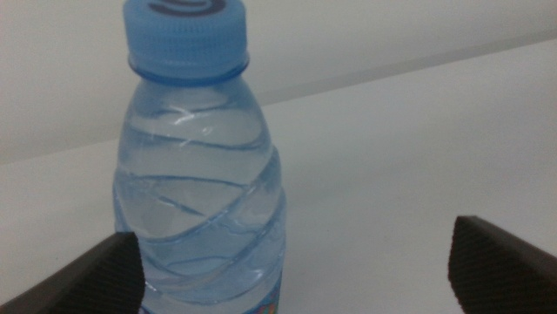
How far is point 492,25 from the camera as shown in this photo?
568 millimetres

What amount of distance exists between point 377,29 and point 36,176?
0.388 meters

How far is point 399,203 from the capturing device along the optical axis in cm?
30.8

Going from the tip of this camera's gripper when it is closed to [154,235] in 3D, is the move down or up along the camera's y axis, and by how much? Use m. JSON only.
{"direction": "down", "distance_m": 0.027}

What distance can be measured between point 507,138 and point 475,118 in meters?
0.038

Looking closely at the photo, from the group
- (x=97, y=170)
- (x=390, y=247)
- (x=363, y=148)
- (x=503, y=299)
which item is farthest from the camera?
(x=363, y=148)

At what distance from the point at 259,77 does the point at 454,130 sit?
209 mm

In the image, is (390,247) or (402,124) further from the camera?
(402,124)

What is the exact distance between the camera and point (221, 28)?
0.376m

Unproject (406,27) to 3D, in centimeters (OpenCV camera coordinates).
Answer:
(15.6, -16.5, 49.7)

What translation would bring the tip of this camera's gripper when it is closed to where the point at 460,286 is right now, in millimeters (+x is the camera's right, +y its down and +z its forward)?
(39, 2, -25)

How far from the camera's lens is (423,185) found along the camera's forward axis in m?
0.325

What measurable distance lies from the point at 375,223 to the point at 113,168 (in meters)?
0.208

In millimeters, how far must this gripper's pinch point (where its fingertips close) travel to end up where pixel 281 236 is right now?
165

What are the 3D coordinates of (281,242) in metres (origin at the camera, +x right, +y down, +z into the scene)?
(-0.001, 0.058, 0.278)

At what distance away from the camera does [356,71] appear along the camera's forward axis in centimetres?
50.3

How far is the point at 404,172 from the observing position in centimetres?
33.6

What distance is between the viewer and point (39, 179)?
29.5cm

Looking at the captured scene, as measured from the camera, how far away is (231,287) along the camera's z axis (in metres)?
0.256

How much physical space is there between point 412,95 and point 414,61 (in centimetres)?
13.1

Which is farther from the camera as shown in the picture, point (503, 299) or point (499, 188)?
point (499, 188)

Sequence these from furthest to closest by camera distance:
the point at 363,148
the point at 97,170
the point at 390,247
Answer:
the point at 363,148 → the point at 97,170 → the point at 390,247

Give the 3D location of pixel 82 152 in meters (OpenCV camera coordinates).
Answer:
(-0.161, -0.006, 0.319)

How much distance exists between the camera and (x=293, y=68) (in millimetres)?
453

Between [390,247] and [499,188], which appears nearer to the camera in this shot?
[390,247]

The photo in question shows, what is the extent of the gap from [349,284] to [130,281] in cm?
18.6

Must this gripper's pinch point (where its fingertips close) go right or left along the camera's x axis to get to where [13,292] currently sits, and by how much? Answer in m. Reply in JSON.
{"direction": "left", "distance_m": 0.160}
